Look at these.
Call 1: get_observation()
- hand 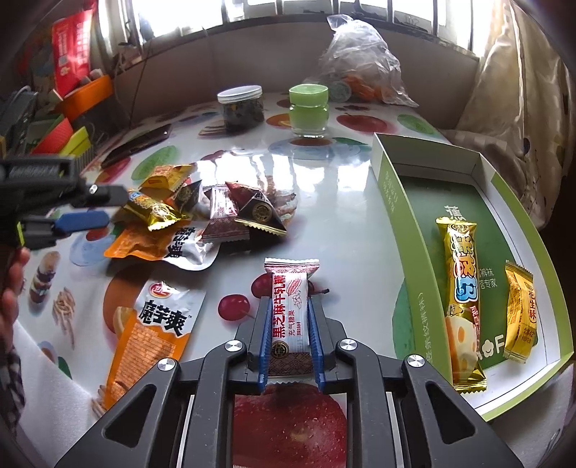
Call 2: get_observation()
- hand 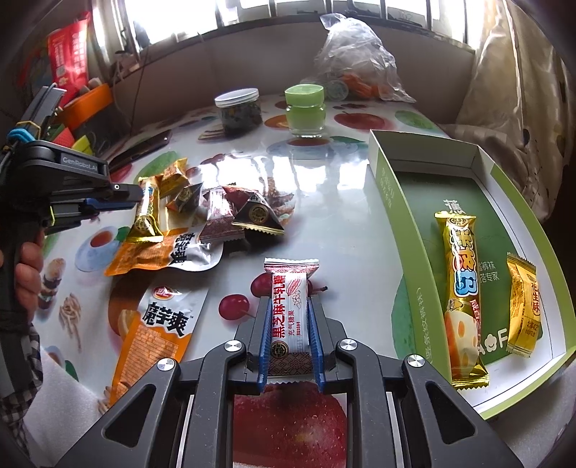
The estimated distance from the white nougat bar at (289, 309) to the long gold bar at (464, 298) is 0.10 meters.
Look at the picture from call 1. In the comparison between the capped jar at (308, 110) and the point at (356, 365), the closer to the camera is the point at (356, 365).
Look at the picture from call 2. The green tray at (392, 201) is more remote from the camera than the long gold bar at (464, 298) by 0.06 meters.
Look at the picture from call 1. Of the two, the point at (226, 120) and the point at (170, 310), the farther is the point at (226, 120).
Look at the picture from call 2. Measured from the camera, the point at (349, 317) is 0.12 meters away.
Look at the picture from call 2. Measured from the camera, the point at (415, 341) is 0.11 meters away.
